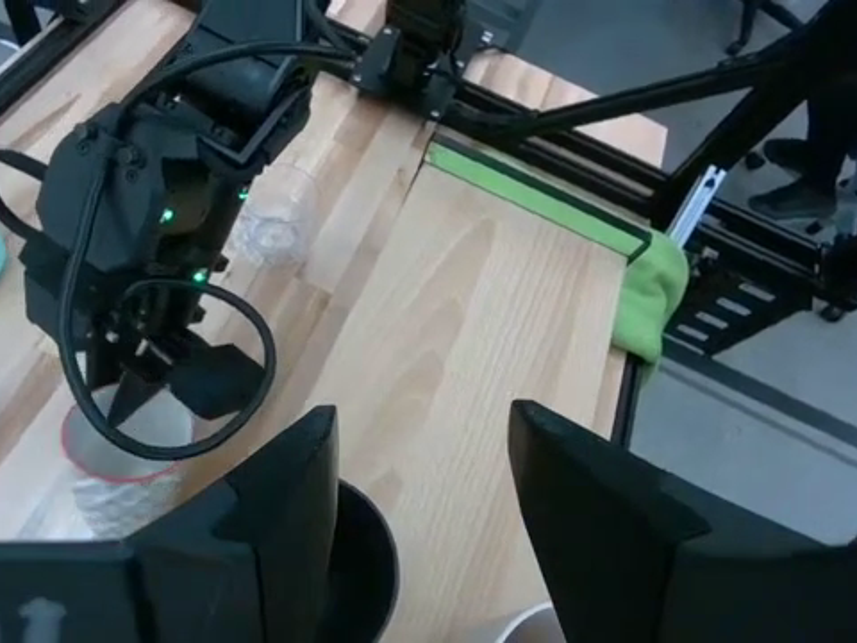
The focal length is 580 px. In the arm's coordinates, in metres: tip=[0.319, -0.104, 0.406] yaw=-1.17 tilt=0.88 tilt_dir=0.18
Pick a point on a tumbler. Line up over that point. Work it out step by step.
Tumbler: at (366, 543)
Spot straight below the gripper: (253, 592)
Error right in the picture ≈ 0.027 m
Error up in the picture ≈ 0.002 m
Picture right, in the arm's axes = (cos(yaw), sin(yaw)) = (cos(-1.17), sin(-1.17)) = (0.390, -0.921)
Picture up, in the arm's axes = (-sin(yaw), cos(yaw)) = (0.921, 0.390)
Move = error right · picture right + error up · picture up = 0.027 · (0.390, -0.921) + 0.002 · (0.921, 0.390) = (0.012, -0.024) m
Target = tip + move = (0.319, -0.104) + (0.012, -0.024) = (0.331, -0.128) m
Length of the move = √(0.012² + (-0.024)²) = 0.027 m
Lined up before the move (within 0.02 m)? 0.027 ≥ 0.02, so no
